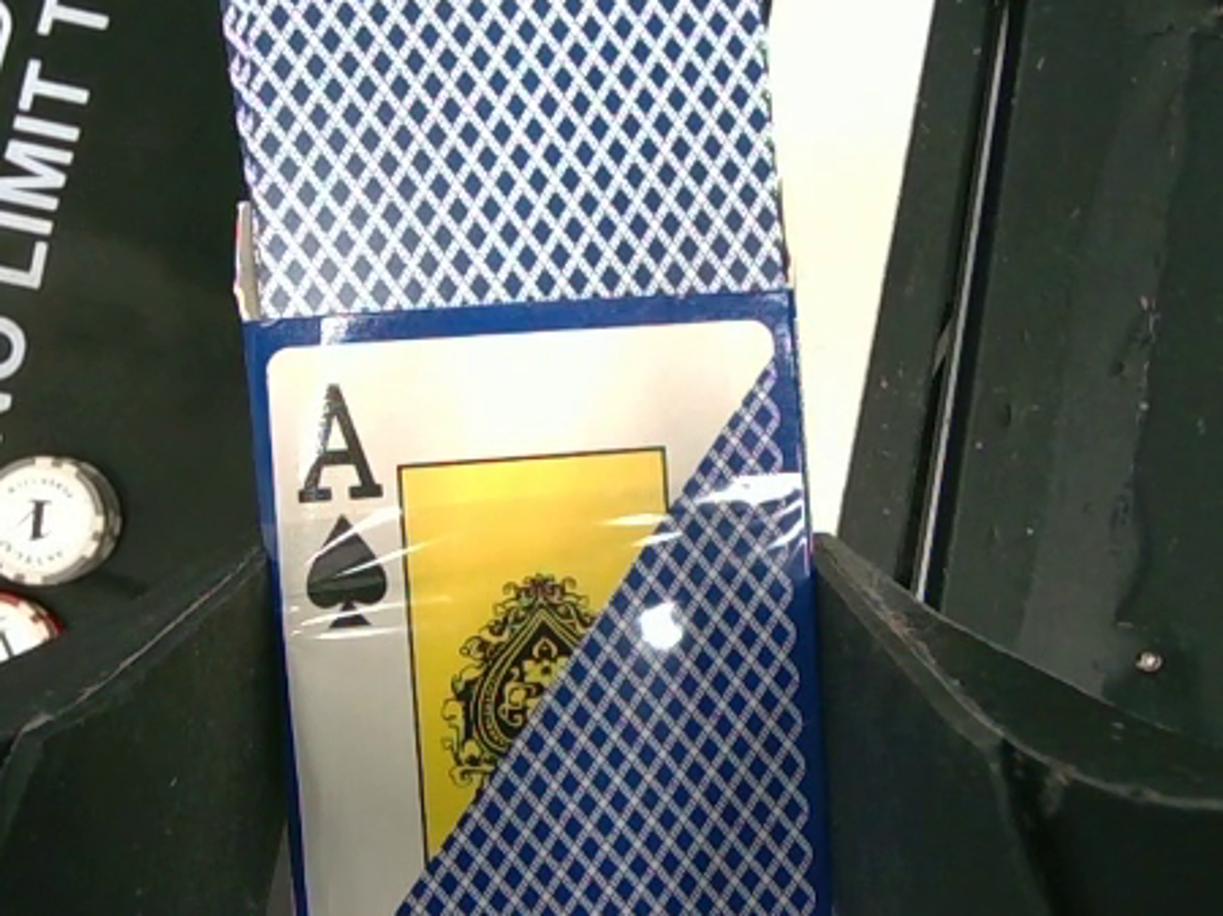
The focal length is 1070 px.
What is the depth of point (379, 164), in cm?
12.7
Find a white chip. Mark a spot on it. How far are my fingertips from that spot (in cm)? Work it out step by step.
Where the fingertips would meet: pixel (556, 551), depth ≈ 14.9 cm
White chip: pixel (44, 523), depth ≈ 33.3 cm
Forward = object depth − fingertip depth = 33.3 − 14.9 = 18.4 cm
Right of the fingertips ≈ -16.6 cm
Down from the fingertips ≈ 1.3 cm
Straight-line distance = √(forward² + right² + down²) = √(18.4² + (-16.6)² + 1.3²) = 24.8 cm
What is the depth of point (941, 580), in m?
0.374
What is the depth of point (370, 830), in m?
0.122
